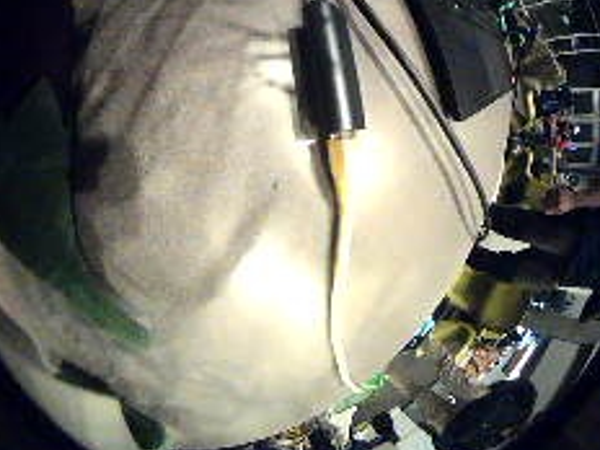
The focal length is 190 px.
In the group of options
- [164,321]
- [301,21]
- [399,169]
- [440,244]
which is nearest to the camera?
[301,21]

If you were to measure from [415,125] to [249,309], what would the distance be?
0.486 feet

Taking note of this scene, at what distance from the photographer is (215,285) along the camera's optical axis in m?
0.09

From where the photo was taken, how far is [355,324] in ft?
0.45

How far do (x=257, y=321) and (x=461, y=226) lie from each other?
196 mm

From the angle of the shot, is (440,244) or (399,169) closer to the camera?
(399,169)

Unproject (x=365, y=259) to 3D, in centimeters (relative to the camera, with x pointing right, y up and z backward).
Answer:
(4.0, -2.3, -12.0)

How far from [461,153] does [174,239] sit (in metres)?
0.18

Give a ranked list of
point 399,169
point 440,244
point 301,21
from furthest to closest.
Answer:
point 440,244, point 399,169, point 301,21

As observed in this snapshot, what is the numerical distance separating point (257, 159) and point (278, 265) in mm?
52

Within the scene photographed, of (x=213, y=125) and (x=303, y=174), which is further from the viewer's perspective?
(x=303, y=174)

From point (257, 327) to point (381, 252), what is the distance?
0.282 feet

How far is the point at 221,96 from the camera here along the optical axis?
6.4cm

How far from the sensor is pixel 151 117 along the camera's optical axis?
0.06 meters

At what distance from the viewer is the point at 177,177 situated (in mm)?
70

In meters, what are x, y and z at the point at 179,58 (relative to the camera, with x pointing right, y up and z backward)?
(-0.052, 0.065, -0.052)

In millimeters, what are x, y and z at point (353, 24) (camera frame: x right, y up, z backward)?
(33, 110, -70)

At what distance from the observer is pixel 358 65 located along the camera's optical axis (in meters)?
0.08

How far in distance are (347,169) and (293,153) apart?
0.03 metres

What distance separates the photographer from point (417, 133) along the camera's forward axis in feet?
0.36

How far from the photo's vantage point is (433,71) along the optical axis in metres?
0.10

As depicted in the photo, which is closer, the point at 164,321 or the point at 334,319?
the point at 164,321

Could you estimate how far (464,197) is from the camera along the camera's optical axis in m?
0.15
